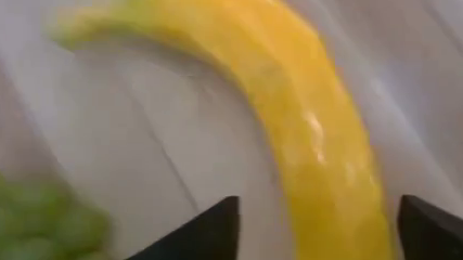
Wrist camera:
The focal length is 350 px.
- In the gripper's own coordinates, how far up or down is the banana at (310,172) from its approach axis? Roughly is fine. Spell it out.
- One centimetre up.
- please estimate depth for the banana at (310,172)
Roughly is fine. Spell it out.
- Eleven centimetres.
